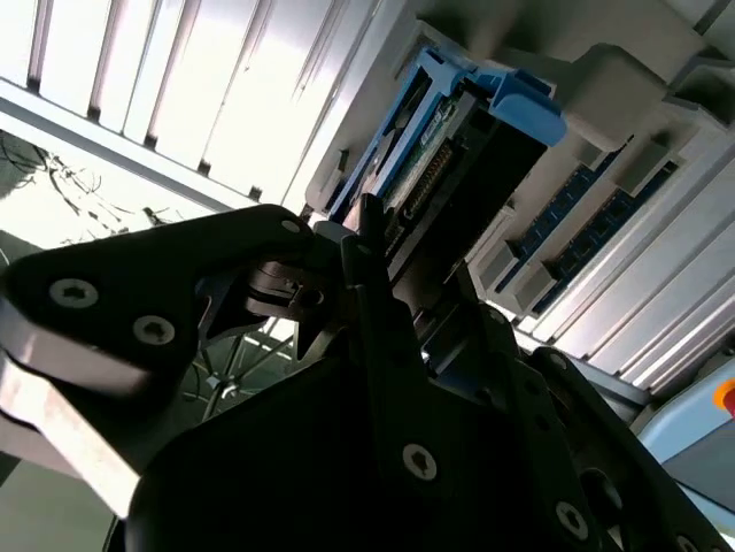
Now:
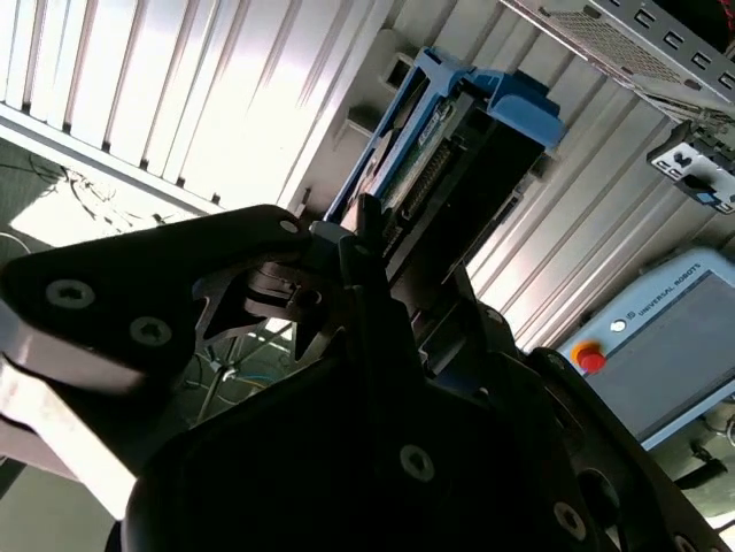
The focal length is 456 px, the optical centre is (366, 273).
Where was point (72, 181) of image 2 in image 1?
[52, 170]
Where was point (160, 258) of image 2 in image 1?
on the gripper
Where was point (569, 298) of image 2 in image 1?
[709, 313]
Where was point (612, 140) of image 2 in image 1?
out of view
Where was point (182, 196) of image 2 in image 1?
[153, 162]
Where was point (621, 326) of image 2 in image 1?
out of view
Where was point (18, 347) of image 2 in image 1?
on the gripper
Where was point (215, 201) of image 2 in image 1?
[203, 172]
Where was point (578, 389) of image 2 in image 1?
on the gripper
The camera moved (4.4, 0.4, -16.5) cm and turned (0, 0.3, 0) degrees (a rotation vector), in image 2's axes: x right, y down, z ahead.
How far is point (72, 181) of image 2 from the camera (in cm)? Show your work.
In image 1: (52, 170)
Lens distortion: small
Without the rotation = (52, 170) rotated by (0, -0.3, 0) degrees = (48, 170)
Disparity in x = 48 − 72 = -24 px
Pixels from centre = 48 − 366 = -318 px
Depth = (focal length × move right − pixels from centre × move ahead) / disparity = (456 × 4.4 − (-318) × (-16.5)) / (-24) = (2006.4 − 5247) / (-24) = -3240.6 / (-24) = 135.0 cm
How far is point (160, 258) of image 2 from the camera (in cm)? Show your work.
In image 1: it moves with the camera, so can't triangulate
Estimated depth ≈ 8.4 cm
